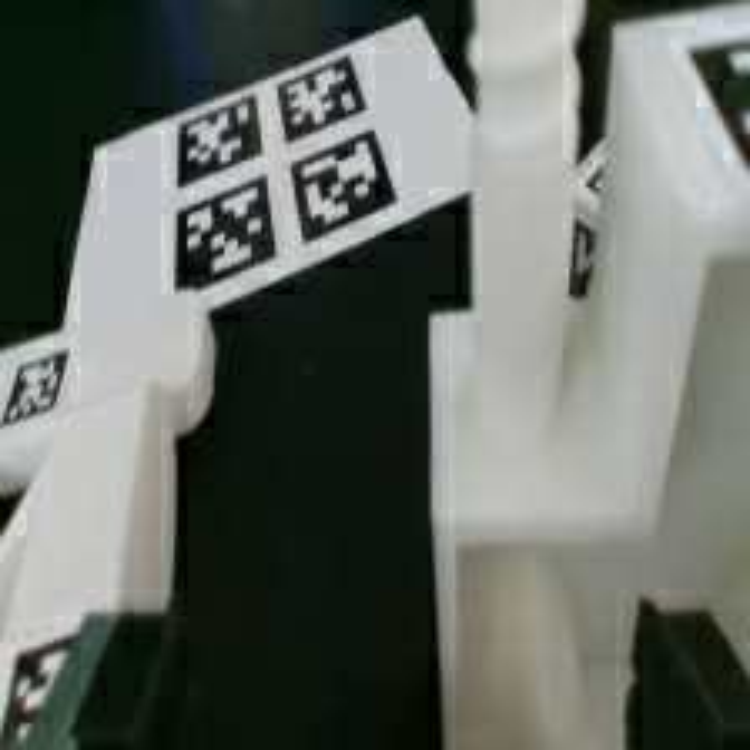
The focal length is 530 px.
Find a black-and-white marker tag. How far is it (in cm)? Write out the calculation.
Pixel: (329, 95)
Opposite edges: (281, 115), (355, 84)
Span in pixels = √((355 - 281)² + (115 - 84)²) = 80 px
Physical span ≈ 4.5 cm
Distance from the camera = focal length · physical span / span in pixels = 530 · 4.5 / 80 = 29.8 cm
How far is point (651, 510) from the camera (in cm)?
8.0
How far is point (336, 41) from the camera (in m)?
0.345
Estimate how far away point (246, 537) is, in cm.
17.8
